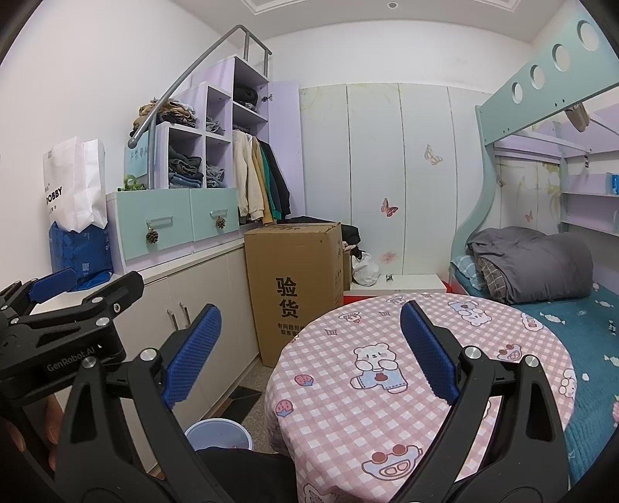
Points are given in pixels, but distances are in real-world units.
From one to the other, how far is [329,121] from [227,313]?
57.14 inches

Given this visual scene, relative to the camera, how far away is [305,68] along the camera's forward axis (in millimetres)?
1581

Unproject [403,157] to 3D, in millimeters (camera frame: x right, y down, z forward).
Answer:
(646, -569, 1526)

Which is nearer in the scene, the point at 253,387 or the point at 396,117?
the point at 253,387

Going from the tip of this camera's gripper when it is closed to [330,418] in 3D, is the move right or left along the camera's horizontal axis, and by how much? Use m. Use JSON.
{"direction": "right", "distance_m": 0.023}

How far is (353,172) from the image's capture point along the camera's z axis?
163.9 centimetres

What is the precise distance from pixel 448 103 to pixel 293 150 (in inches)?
48.64

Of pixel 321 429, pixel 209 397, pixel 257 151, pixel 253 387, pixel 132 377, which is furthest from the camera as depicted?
pixel 257 151

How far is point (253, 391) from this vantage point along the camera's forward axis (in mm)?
1058

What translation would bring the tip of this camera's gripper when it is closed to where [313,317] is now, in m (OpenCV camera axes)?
(0.012, 0.351, 1.002)

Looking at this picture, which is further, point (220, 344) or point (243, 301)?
point (243, 301)

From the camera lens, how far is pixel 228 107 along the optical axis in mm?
1203

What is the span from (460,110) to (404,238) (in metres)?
1.089

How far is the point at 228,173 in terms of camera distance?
125.9cm

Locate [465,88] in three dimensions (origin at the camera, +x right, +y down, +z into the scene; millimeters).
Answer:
(1184, -1150, 1272)

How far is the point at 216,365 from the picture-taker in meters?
0.922

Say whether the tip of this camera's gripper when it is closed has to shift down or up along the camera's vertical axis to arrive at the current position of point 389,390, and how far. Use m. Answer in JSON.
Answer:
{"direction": "down", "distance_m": 0.181}

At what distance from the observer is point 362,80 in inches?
58.73

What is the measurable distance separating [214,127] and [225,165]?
233mm

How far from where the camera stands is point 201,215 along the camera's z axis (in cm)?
101.1

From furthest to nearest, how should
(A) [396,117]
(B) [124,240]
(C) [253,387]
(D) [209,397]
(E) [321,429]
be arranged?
(A) [396,117] → (C) [253,387] → (D) [209,397] → (B) [124,240] → (E) [321,429]

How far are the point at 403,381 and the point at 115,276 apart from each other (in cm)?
90.5

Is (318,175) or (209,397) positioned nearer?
(209,397)

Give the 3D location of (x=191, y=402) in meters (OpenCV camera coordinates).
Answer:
(-0.498, 0.684, 0.720)

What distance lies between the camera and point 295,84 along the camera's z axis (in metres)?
1.565

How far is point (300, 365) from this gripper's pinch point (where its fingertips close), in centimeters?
28.7

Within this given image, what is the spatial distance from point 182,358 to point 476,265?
161.7cm
